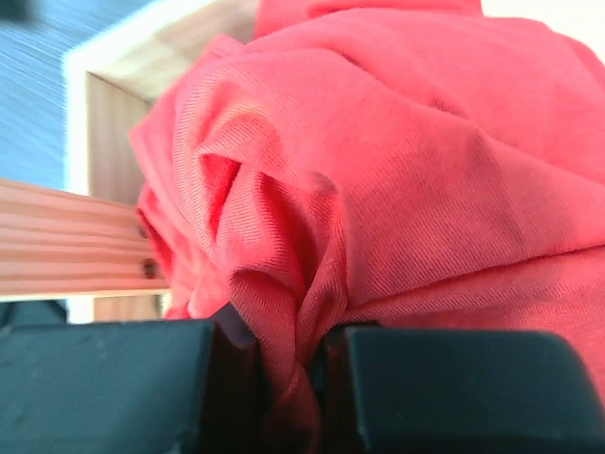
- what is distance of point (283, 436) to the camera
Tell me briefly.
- Maybe 3.1 inches.
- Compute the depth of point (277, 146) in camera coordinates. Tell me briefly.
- 3.7 inches.
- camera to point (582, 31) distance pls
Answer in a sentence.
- It's about 6.0 inches away.
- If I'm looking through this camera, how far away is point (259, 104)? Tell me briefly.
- Roughly 3.7 inches.
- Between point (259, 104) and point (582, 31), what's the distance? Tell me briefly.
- Straight line: 5.7 inches.
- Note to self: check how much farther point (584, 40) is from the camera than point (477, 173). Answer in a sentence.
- Point (584, 40) is farther by 1.9 inches.
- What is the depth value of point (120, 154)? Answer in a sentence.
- That's 8.8 inches.
